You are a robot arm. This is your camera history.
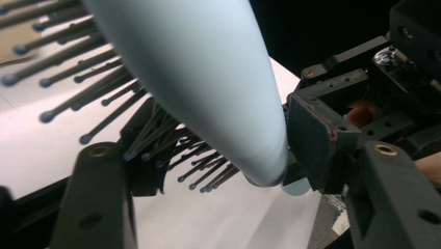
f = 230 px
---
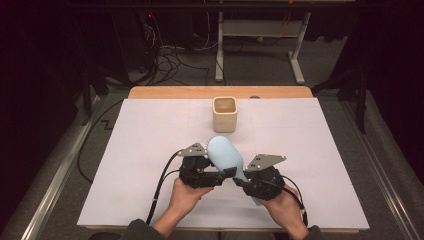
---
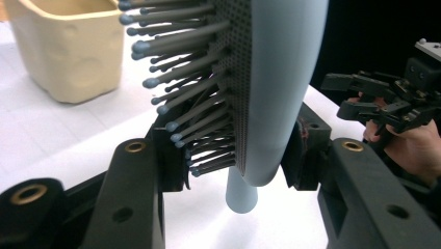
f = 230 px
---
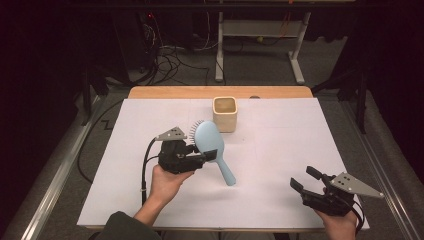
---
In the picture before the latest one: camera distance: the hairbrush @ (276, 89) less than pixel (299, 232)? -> yes
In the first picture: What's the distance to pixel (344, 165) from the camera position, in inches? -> ~3.1 in
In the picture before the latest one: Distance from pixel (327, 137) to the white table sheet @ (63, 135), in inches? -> ~9.9 in
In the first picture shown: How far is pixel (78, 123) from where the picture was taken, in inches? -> ~7.8 in
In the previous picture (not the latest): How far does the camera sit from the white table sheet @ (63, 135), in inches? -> ~9.1 in
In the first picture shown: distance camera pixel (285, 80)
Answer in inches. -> ~16.6 in
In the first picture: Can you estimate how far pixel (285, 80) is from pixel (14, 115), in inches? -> ~15.1 in
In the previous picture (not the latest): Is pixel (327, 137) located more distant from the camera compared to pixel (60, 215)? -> yes
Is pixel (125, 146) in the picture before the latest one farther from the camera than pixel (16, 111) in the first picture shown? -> no
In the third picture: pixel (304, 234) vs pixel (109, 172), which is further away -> pixel (304, 234)
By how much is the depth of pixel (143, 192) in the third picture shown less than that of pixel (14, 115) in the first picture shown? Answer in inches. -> 4.8 in
